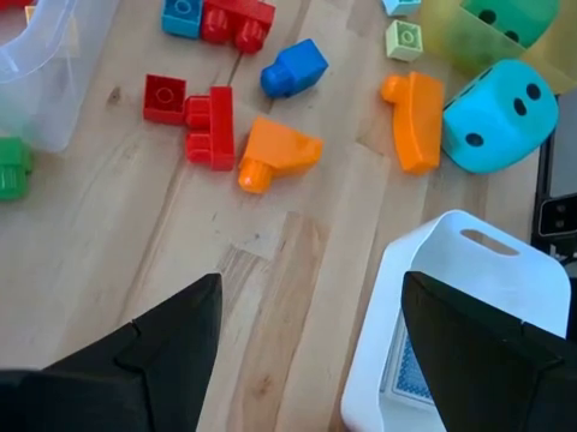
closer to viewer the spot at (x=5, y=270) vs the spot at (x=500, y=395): the spot at (x=500, y=395)
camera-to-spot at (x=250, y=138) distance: 31.8 centimetres
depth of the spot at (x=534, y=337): 6.8 centimetres
